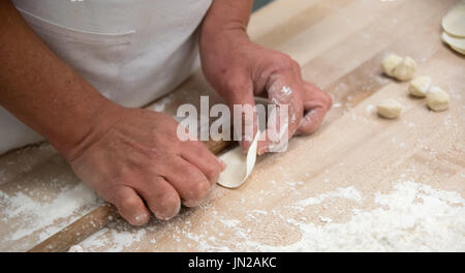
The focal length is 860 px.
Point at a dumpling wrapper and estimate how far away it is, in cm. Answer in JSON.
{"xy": [238, 165], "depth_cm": 70.0}
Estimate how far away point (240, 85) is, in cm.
72.4
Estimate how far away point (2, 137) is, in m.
0.70
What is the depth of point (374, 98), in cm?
77.5
